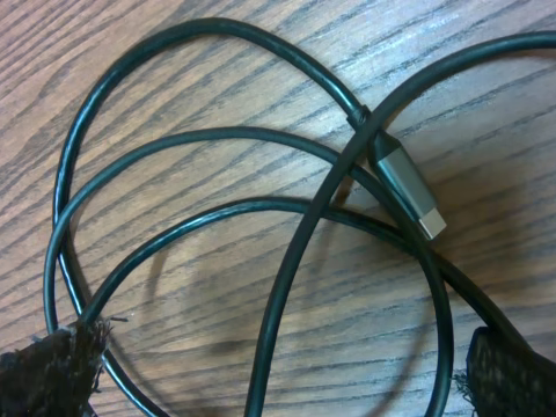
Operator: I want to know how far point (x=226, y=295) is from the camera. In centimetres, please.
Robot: 14.0
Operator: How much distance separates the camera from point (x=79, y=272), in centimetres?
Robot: 16.3
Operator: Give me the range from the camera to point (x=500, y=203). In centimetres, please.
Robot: 10.5
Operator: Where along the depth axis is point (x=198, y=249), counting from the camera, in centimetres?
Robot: 14.1
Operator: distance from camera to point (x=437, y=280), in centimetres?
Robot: 10.7
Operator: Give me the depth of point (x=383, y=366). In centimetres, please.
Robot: 12.4
